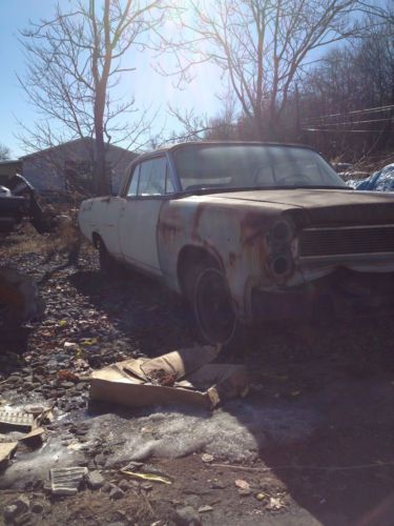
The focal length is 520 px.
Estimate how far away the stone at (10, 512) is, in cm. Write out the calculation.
Edge pixels: (11, 504), (11, 521)
True size ~ 7.3 cm
Apparent size = 521 - 504 = 17 px
Distance = focal length * true size / apparent size = 520 * 7.3 / 17 = 223.3 cm
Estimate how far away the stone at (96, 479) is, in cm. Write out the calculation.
Edge pixels: (96, 469), (96, 489)
True size ~ 8.9 cm
Apparent size = 489 - 469 = 20 px
Distance = focal length * true size / apparent size = 520 * 8.9 / 20 = 231.4 cm
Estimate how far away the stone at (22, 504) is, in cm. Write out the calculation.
Edge pixels: (21, 495), (21, 512)
True size ~ 7.2 cm
Apparent size = 512 - 495 = 17 px
Distance = focal length * true size / apparent size = 520 * 7.2 / 17 = 220.2 cm
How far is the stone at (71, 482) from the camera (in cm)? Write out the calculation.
Edge pixels: (49, 472), (87, 472)
True size ~ 17.5 cm
Apparent size = 87 - 49 = 38 px
Distance = focal length * true size / apparent size = 520 * 17.5 / 38 = 239.5 cm
